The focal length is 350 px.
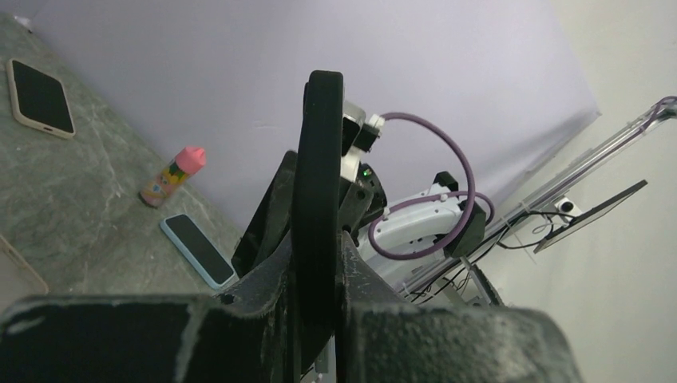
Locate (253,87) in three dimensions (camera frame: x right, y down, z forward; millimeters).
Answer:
(-181, -229, 740)

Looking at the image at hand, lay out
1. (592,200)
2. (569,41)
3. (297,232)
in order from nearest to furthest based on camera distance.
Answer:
(297,232) < (569,41) < (592,200)

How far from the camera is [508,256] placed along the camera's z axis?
109.1cm

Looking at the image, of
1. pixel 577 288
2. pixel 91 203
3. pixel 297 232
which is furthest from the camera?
pixel 577 288

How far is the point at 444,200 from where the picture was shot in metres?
0.483

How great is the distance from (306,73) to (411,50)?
9.05 inches

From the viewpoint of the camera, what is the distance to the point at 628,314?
120.0cm

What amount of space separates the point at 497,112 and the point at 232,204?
670 millimetres

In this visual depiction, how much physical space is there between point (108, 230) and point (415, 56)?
0.658 m

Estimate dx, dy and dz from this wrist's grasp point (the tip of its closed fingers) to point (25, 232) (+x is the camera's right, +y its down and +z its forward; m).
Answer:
(-0.347, 0.027, 0.237)

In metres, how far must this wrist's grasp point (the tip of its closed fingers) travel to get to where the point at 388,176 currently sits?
0.683

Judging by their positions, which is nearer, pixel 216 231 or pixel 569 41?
pixel 216 231

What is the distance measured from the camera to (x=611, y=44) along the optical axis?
0.814 meters

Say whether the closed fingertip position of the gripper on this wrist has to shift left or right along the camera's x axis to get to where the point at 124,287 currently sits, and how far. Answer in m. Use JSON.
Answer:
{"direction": "left", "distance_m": 0.270}

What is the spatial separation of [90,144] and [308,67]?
0.429m

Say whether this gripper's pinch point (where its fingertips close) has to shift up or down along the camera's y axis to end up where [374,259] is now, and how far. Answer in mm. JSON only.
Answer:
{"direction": "down", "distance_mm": 86}

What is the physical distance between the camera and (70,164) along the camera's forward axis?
50.7 centimetres

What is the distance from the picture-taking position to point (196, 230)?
25.04 inches

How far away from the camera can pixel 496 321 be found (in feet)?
0.111

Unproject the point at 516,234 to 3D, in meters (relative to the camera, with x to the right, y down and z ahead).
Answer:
(0.449, 0.102, 0.861)

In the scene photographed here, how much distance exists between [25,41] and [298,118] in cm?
51.2

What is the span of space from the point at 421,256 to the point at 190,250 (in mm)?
381

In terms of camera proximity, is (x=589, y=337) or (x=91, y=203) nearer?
(x=91, y=203)

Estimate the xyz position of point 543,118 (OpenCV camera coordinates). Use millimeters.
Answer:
(511, -187, 850)

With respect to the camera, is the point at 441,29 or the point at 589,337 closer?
the point at 441,29

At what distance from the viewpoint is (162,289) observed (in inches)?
19.42

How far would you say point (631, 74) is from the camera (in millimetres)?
847
